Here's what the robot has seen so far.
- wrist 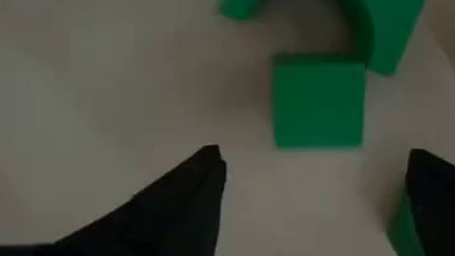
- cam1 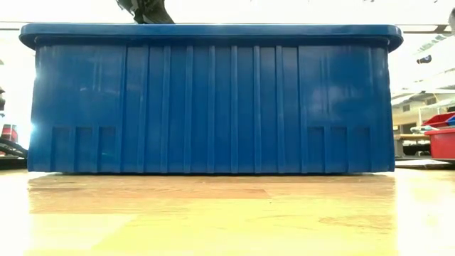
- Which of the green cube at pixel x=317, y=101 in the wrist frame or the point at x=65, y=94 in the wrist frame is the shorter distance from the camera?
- The green cube at pixel x=317, y=101 in the wrist frame.
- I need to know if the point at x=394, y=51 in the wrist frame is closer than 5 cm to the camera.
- Nope.
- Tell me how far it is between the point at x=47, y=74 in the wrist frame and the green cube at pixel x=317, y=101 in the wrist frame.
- 10.4 cm.
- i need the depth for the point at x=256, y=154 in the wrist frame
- 16.5 cm.
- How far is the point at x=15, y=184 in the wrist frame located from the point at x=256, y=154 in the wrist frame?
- 9.8 cm.
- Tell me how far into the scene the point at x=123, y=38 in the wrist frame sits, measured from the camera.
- 15.6 cm.
